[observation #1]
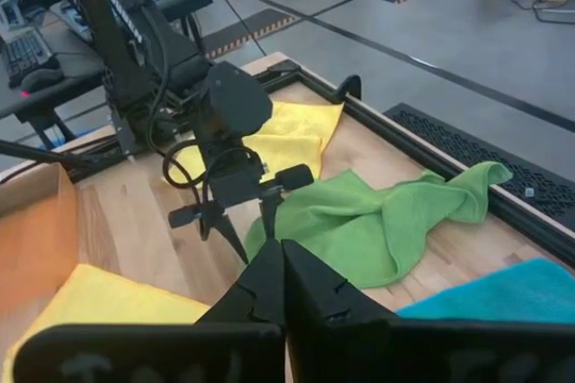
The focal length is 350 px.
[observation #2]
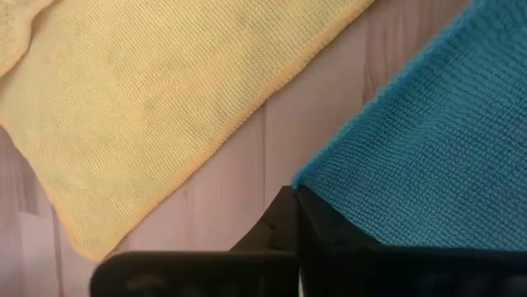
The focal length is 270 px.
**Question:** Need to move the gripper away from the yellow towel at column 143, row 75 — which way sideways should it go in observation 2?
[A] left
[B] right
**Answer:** B

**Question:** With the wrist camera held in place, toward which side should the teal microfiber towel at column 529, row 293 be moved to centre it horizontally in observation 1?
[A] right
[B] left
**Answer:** B

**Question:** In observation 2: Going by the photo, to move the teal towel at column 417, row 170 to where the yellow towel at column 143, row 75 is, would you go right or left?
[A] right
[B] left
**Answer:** B

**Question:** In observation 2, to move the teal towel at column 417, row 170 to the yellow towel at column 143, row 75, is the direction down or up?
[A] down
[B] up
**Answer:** B

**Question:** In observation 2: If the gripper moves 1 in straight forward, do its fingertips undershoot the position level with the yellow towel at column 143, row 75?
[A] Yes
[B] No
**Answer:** A

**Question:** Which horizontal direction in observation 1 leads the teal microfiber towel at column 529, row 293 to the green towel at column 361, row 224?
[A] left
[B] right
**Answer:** A

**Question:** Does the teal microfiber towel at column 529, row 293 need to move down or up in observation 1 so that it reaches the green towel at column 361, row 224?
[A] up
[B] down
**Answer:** A

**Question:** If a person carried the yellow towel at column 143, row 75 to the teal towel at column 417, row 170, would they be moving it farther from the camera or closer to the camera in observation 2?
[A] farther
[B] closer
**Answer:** B

